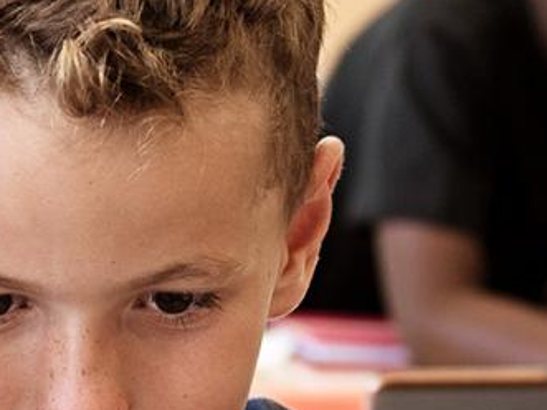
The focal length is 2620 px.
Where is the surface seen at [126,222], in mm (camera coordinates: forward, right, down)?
(1048, -59, 7)

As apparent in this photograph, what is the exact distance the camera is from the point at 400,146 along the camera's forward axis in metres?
2.79

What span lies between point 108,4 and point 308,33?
0.12 metres

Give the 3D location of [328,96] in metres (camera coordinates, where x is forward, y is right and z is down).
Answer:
(2.98, 0.06, -0.12)

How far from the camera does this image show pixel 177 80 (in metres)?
1.05

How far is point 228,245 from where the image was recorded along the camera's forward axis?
1079 mm

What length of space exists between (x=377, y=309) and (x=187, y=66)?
6.62 ft

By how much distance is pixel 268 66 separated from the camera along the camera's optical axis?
110cm

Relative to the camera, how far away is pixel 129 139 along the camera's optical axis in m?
1.05

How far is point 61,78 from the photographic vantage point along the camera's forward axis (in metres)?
1.03

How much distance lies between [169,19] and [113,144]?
6cm

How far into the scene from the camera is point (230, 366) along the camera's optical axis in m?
1.11

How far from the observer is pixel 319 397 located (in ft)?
6.38

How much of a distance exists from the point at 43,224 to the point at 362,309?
203cm

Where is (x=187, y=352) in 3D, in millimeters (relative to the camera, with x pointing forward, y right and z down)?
(1092, -36, 62)

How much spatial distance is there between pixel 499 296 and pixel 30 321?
6.02 feet

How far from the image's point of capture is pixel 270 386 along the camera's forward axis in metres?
2.26

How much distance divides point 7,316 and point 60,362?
0.11 feet
